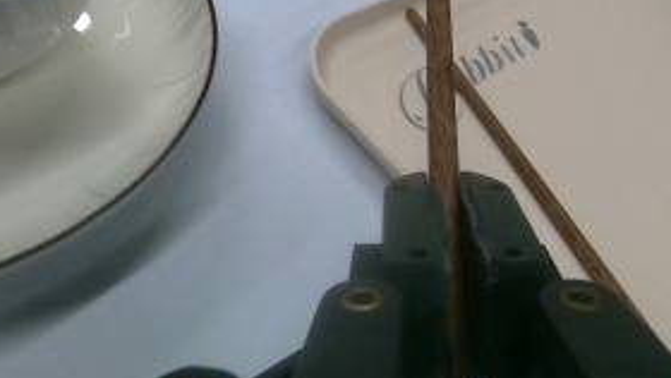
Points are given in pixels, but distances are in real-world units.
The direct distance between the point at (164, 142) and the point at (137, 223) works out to 3.0 centimetres.
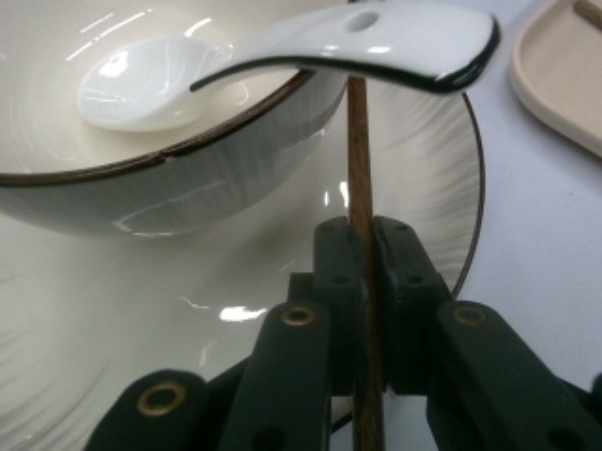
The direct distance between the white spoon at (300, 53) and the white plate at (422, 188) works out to 7.2 centimetres.
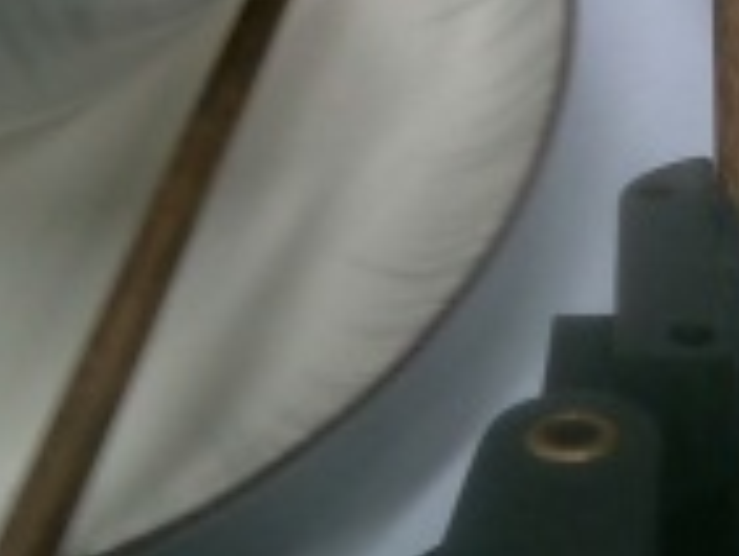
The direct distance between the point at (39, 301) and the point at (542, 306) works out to 7.2 centimetres.
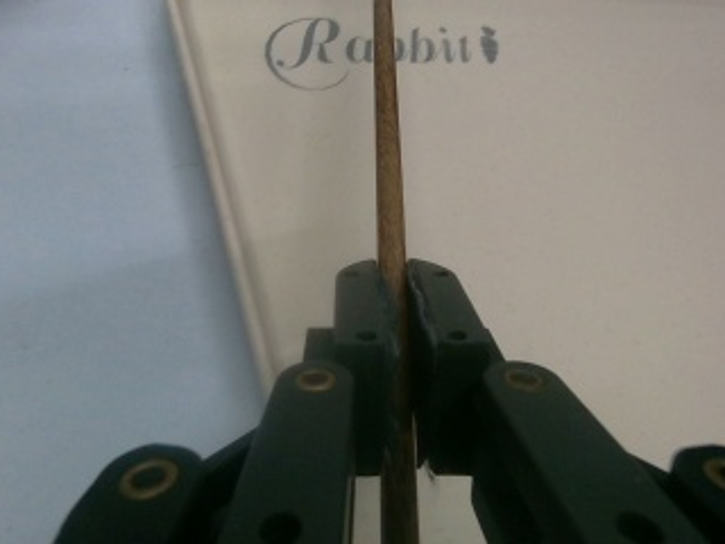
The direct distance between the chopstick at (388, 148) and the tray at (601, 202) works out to 10.9 centimetres.
